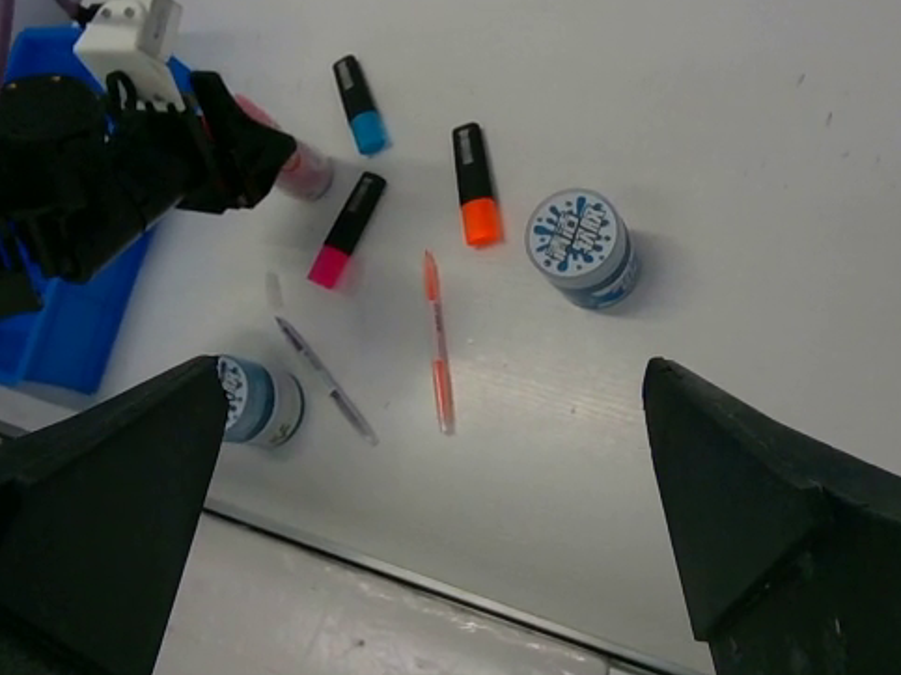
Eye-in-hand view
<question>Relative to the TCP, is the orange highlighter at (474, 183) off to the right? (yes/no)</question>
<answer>Yes</answer>
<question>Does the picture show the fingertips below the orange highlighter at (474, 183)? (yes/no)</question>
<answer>Yes</answer>
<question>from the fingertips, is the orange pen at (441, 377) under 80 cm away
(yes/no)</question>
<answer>Yes</answer>
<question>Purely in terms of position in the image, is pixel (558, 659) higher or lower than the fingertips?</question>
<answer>Lower</answer>
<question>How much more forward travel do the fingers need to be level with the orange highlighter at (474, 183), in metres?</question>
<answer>0.346 m</answer>
